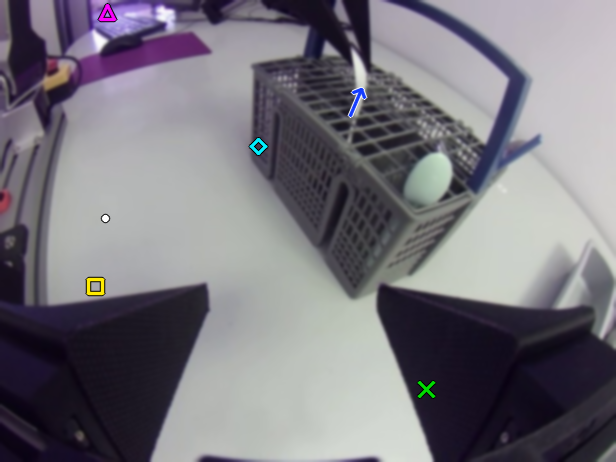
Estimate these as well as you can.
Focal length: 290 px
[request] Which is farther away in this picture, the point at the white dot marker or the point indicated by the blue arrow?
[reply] the point at the white dot marker
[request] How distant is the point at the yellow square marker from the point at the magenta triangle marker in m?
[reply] 5.827m
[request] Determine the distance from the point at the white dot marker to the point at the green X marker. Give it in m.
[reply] 0.310m
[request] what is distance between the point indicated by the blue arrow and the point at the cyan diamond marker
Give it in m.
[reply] 0.153m
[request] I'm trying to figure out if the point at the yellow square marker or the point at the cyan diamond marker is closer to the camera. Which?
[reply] the point at the yellow square marker
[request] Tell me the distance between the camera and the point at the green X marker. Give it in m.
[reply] 0.069m
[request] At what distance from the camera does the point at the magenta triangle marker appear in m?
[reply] 3.076m
